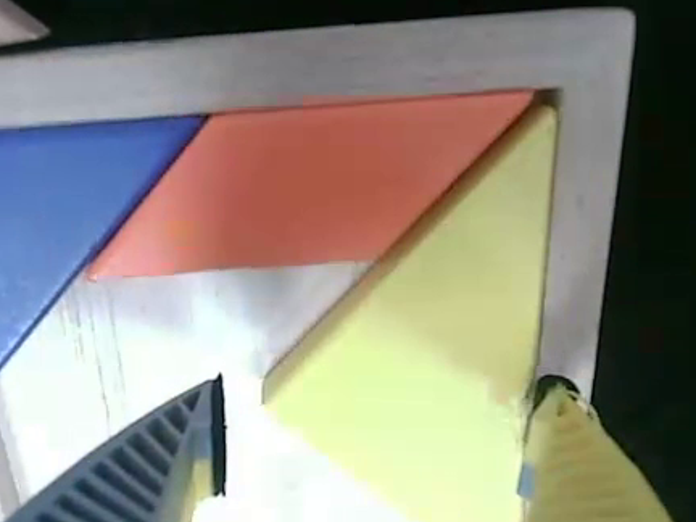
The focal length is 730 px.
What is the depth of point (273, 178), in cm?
11.5
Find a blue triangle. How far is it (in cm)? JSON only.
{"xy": [18, 219], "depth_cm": 11.7}
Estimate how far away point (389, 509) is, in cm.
14.9
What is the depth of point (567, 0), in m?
0.108
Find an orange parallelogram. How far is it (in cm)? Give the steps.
Pixel: (326, 187)
Opposite edges: (306, 107), (317, 263)
Size in pixels = √((317 − 306)² + (263 − 107)²) = 156 px
True size ≈ 2.6 cm
Distance = focal length × true size / size in pixels = 730 × 2.6 / 156 = 12.2 cm
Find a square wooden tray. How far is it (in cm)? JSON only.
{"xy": [227, 68], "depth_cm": 10.3}
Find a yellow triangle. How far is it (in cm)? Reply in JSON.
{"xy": [439, 350], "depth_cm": 12.9}
